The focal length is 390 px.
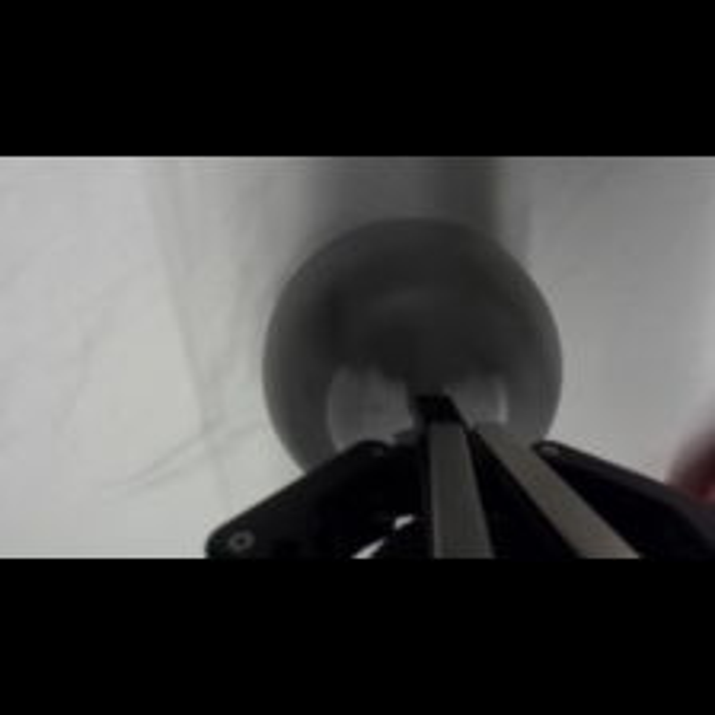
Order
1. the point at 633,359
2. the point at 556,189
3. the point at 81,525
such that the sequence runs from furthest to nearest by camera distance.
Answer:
1. the point at 81,525
2. the point at 633,359
3. the point at 556,189

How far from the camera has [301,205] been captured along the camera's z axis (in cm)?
21.2

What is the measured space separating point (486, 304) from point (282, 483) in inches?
7.08

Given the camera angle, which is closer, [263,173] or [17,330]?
[263,173]

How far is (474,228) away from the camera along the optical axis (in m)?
0.213

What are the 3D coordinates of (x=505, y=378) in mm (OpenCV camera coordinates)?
(68, 7, 180)

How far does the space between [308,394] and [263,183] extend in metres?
0.118

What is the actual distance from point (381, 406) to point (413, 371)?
0.022 m

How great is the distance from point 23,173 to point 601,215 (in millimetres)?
315

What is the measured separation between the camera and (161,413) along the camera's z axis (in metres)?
0.253

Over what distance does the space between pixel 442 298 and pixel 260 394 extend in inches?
5.23

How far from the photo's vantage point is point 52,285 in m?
0.229

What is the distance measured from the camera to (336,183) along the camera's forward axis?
0.208 metres

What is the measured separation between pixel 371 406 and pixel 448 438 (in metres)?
0.068

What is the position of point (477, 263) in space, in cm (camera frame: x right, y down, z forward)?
(5.9, -5.0, 19.4)

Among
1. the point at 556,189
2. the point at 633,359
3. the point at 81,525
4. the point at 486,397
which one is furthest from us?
the point at 81,525

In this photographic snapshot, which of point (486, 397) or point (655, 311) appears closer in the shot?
point (486, 397)

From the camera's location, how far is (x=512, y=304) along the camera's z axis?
19.1 cm

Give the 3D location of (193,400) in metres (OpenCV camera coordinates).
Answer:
(-0.107, 0.025, 0.249)

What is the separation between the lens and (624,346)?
232 millimetres

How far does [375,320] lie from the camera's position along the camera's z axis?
0.570 feet

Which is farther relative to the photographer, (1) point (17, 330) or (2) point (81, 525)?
(2) point (81, 525)

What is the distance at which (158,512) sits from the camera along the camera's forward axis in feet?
0.910
